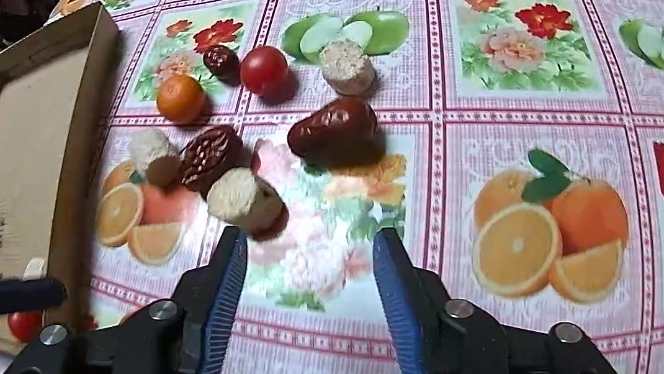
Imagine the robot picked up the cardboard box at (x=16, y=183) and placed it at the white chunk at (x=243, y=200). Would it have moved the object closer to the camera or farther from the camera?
Closer
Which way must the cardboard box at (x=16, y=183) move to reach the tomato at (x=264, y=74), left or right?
Right
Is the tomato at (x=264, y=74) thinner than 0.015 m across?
No
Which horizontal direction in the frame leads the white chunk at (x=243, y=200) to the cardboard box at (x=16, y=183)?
Left
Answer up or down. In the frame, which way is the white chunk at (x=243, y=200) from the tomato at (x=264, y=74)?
Down
